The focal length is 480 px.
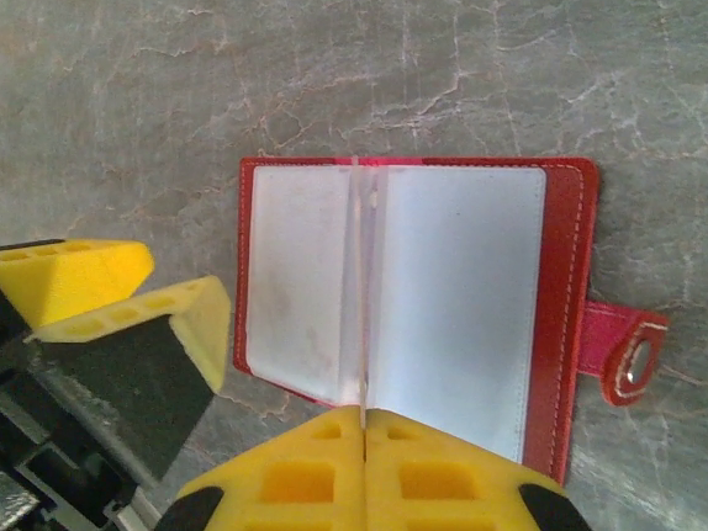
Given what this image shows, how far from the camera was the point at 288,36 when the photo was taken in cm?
21.4

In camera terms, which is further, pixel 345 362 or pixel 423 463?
pixel 345 362

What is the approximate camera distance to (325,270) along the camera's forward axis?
0.20m

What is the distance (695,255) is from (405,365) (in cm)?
9.7

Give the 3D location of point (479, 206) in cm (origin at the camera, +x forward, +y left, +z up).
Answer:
(15.5, -4.1, 1.9)

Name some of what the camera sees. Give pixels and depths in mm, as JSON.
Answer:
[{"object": "credit card", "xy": [363, 280], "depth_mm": 185}, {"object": "card holder", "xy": [461, 317], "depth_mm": 161}]

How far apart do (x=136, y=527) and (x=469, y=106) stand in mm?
340

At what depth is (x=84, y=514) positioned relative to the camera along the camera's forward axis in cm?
14.8

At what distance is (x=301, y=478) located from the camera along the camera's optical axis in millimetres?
73

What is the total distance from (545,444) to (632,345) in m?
0.04

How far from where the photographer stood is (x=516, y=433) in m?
0.15

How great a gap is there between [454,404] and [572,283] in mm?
58

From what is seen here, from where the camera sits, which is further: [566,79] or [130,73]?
[130,73]

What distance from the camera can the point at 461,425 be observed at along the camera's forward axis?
0.16 m

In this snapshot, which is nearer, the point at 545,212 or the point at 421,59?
the point at 545,212

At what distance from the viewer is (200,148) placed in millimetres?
263

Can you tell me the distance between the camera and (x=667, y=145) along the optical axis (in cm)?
12.4

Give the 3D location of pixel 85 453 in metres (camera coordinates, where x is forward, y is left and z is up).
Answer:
(0.146, 0.079, -0.056)
